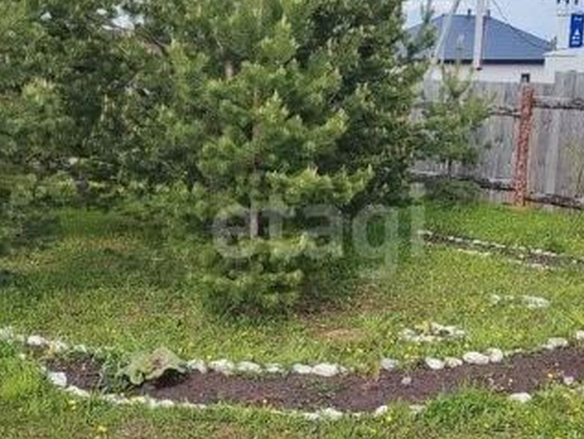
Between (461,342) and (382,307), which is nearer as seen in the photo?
(461,342)

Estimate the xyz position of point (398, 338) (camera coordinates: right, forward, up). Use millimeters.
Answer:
(672, 5660, -746)

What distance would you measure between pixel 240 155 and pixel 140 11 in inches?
99.0

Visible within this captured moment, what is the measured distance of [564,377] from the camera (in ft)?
16.5

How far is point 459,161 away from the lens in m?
11.8

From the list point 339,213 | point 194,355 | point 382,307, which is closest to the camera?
point 194,355

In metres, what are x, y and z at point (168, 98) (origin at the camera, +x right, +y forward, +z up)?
(-0.95, 7.02, 0.93)

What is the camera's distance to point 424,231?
31.7 ft

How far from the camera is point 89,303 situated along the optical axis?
6.49 m

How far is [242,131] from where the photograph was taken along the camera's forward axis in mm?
5865

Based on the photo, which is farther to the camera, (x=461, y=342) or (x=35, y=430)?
(x=461, y=342)

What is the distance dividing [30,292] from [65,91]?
1994mm

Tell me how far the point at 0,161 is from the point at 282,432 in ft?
11.5

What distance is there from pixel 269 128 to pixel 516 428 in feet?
7.77

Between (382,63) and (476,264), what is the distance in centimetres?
200

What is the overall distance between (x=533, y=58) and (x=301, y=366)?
89.2 ft

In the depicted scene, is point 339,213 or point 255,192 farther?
point 339,213

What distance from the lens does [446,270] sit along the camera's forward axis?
769 centimetres

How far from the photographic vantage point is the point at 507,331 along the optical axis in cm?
577

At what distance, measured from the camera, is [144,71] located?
7118 millimetres

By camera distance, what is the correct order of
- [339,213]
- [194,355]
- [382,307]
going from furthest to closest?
[339,213] → [382,307] → [194,355]

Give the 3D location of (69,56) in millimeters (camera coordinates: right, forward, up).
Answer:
(-1883, 7743, 1378)

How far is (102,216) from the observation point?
34.3 ft
